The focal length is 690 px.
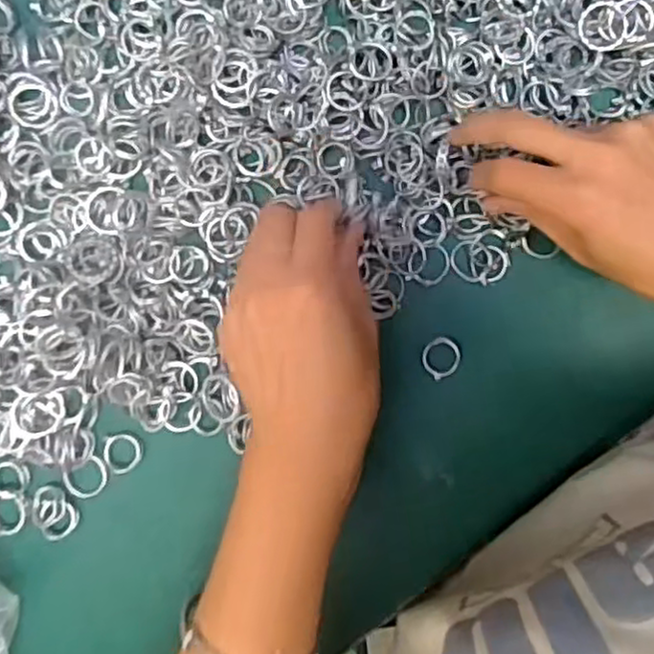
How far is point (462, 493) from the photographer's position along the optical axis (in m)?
0.38

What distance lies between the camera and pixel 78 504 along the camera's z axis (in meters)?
0.41

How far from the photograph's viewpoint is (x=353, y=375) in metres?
0.30

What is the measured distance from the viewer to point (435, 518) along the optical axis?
0.39 metres

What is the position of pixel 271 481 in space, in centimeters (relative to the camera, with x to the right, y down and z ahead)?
(-2.0, 6.0, 31.4)

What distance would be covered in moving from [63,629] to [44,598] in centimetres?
2.0

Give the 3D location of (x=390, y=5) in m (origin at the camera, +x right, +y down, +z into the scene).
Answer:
(0.034, -0.169, 0.336)

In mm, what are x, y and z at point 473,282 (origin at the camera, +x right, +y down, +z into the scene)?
(80, -27, 362)

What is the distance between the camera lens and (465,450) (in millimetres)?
379

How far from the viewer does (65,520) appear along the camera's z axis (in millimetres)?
410

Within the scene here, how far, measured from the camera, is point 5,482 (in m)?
0.41

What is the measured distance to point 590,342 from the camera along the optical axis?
0.36 m

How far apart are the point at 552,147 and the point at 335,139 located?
121mm

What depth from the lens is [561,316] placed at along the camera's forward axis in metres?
0.36
